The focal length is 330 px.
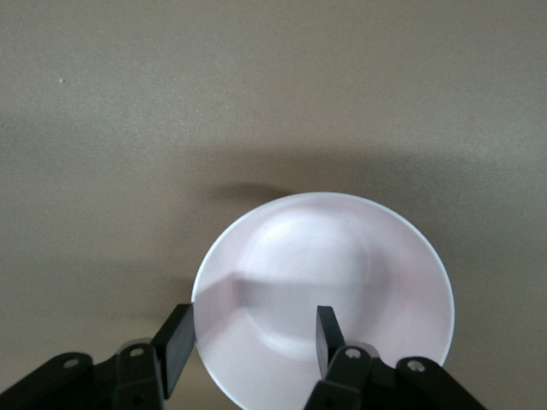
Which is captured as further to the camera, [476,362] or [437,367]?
[476,362]

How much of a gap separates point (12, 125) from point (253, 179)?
12.8 centimetres

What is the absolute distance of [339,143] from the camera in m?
0.184

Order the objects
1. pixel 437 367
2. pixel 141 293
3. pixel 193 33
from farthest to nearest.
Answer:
pixel 141 293 → pixel 193 33 → pixel 437 367

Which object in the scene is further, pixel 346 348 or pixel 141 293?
pixel 141 293

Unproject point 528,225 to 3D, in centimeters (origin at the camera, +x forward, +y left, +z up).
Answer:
(19.8, -15.5, -1.2)

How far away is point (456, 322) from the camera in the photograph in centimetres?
20.6

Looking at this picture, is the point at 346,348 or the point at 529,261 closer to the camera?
the point at 346,348

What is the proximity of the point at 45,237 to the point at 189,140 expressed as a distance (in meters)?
0.097

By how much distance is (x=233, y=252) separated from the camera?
0.178 meters

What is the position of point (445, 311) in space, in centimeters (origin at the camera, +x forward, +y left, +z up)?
(15.6, -8.2, -5.1)

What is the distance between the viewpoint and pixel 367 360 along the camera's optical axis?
111mm

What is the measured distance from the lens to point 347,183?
0.189 metres

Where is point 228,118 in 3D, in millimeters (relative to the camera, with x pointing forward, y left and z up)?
(179, 24, 46)

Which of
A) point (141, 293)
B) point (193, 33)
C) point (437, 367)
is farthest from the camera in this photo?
point (141, 293)

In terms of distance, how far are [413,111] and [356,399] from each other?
0.152 meters

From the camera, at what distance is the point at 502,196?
0.194 meters

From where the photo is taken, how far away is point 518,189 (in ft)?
0.637

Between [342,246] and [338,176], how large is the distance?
1.56 inches

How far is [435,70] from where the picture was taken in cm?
18.0

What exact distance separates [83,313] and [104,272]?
0.029m

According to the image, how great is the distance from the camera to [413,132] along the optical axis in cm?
18.5

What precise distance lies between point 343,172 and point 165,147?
9.9 centimetres
